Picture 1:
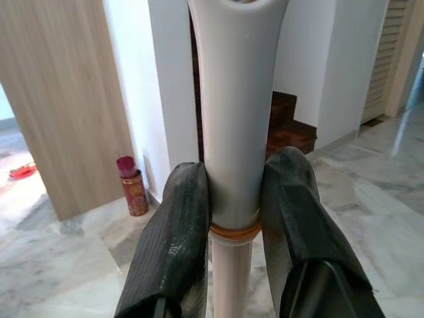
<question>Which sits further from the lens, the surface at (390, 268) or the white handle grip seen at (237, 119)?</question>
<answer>the surface at (390, 268)</answer>
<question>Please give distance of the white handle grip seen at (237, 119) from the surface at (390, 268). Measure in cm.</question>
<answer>approx. 122.1 cm</answer>
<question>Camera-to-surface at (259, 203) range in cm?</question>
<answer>approx. 8.7 cm</answer>
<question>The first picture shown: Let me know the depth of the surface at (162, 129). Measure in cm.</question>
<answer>approx. 101.7 cm</answer>
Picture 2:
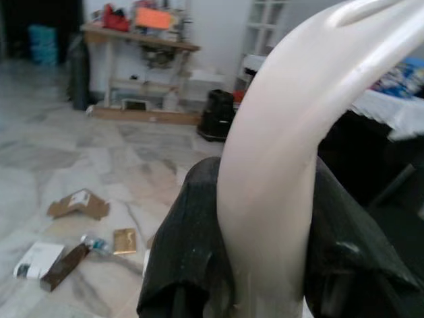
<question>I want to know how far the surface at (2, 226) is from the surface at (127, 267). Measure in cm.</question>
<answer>approx. 54.0 cm</answer>
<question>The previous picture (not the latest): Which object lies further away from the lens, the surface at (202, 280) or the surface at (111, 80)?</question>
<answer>the surface at (111, 80)</answer>
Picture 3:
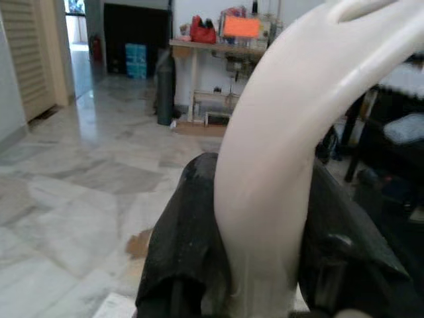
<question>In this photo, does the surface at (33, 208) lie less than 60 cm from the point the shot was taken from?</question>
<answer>no</answer>
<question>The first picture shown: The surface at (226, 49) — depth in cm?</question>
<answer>approx. 6.5 cm</answer>
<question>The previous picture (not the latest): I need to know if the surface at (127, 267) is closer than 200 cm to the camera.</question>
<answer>yes</answer>
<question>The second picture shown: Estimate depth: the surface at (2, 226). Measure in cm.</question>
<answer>approx. 108.3 cm</answer>
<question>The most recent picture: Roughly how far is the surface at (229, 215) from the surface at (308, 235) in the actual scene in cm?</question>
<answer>approx. 2.0 cm</answer>
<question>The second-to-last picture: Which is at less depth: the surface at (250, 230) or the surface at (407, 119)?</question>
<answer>the surface at (250, 230)</answer>
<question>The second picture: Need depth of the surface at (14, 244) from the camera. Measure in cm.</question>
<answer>approx. 102.0 cm</answer>
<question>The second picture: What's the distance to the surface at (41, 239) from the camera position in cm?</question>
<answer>approx. 106.5 cm</answer>
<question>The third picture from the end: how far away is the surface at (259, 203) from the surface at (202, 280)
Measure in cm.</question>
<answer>approx. 3.2 cm</answer>
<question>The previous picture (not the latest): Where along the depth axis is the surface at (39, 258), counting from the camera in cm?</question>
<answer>approx. 95.1 cm</answer>
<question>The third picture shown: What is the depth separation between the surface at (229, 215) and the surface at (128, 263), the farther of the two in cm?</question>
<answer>approx. 95.0 cm</answer>
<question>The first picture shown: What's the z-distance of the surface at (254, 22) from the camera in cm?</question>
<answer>approx. 6.2 cm</answer>
